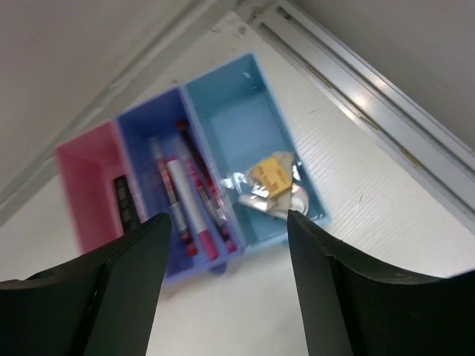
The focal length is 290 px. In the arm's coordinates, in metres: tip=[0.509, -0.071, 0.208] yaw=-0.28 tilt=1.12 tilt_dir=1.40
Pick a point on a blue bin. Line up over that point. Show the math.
Blue bin: at (236, 119)
Spot straight below the gripper: (271, 233)
Gap right in the picture ≈ -0.033 m
Gap up in the picture ≈ 0.126 m
Picture right, in the arm's axes = (cos(yaw), sin(yaw)) = (cos(-0.28), sin(-0.28)) = (0.961, -0.276)
Picture up, in the arm's axes = (-sin(yaw), cos(yaw)) = (0.276, 0.961)
Move = gap right * picture right + gap up * picture up = -0.033 * (0.961, -0.276) + 0.126 * (0.276, 0.961) = (0.003, 0.130) m
Goal = tip + move = (0.509, -0.071) + (0.003, 0.130) = (0.512, 0.059) m
Length of the move = sqrt(0.003^2 + 0.130^2) = 0.130 m
Already lined up (within 0.02 m)? 0.130 >= 0.02, so no
